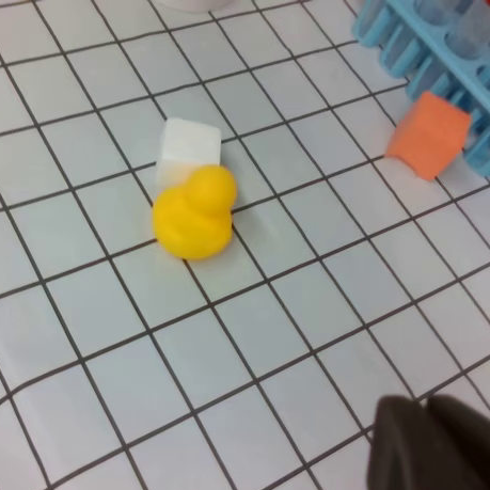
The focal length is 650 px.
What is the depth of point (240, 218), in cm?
38.3
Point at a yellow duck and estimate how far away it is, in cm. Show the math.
Location: (192, 210)
Endpoints: (194, 171), (194, 258)
Size in pixels = 258 - 171 = 87 px
True size ≈ 4.7 cm
Distance = focal length × true size / size in pixels = 650 × 4.7 / 87 = 35.1 cm
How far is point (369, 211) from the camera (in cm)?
41.0
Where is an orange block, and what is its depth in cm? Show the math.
Location: (427, 141)
Endpoints: (402, 120), (458, 153)
Size in pixels = √((458 - 402)² + (153 - 120)²) = 65 px
True size ≈ 4.2 cm
Distance = focal length × true size / size in pixels = 650 × 4.2 / 65 = 42.0 cm
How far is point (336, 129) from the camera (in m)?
0.437
